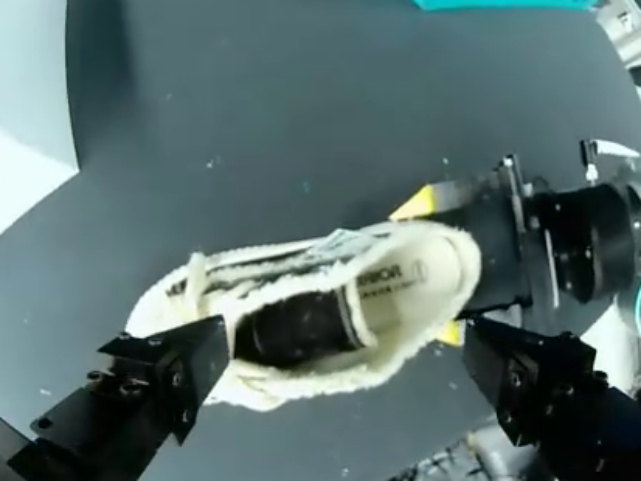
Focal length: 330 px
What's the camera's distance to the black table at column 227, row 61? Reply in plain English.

9.8 inches or so.

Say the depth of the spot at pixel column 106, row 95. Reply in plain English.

Somewhere near 9.1 inches.

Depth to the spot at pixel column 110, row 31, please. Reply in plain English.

Close to 9.1 inches.

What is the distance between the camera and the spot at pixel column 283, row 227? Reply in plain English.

9.8 inches or so.

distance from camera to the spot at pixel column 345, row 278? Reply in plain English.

Looks like 6.9 inches.

